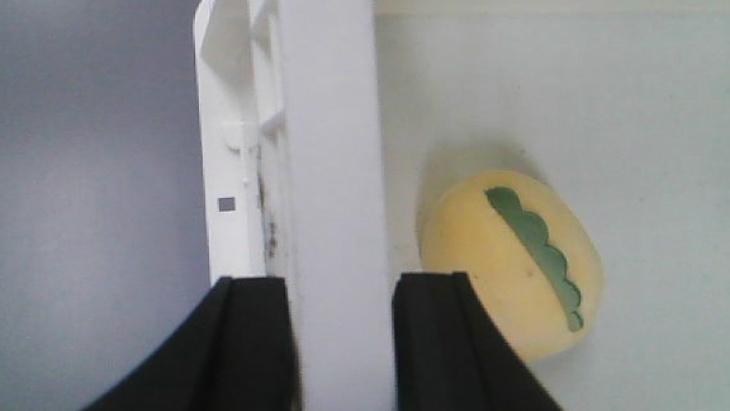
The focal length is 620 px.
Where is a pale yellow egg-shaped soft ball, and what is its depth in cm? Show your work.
Position in the image: (468, 237)
Edges: (446, 192), (590, 323)
Size in pixels = √((590 − 446)² + (323 − 192)²) = 195 px
Actual size ≈ 8.6 cm
Distance from the camera = focal length × actual size ÷ size in pixels = 620 × 8.6 ÷ 195 = 27.3 cm
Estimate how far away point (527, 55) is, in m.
0.352
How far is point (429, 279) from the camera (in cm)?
9.8
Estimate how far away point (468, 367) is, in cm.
8.0
